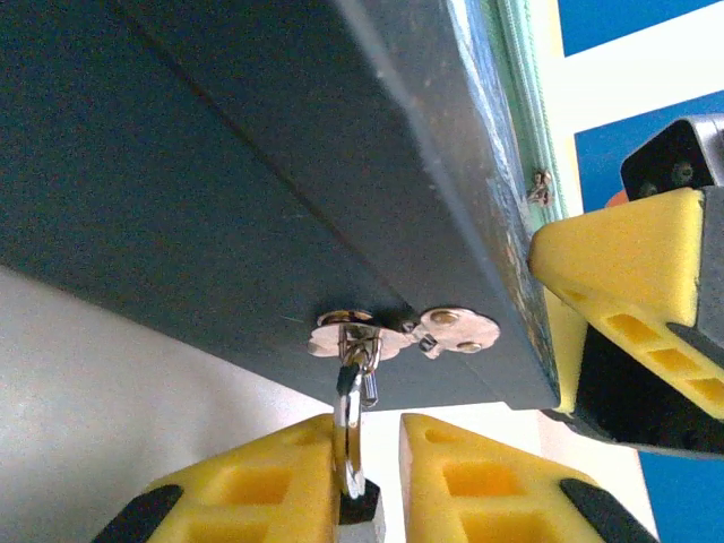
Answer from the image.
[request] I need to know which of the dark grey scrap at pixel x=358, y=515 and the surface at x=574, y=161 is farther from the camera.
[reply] That's the surface at x=574, y=161.
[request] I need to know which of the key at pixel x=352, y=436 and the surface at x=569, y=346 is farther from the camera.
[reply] That's the surface at x=569, y=346.
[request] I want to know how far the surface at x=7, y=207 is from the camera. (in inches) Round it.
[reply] That's 2 inches.
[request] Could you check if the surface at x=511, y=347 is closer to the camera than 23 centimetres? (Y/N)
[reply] Y
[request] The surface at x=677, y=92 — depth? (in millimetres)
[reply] Approximately 515 millimetres.
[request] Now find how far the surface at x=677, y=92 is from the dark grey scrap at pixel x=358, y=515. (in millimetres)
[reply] About 623 millimetres apart.
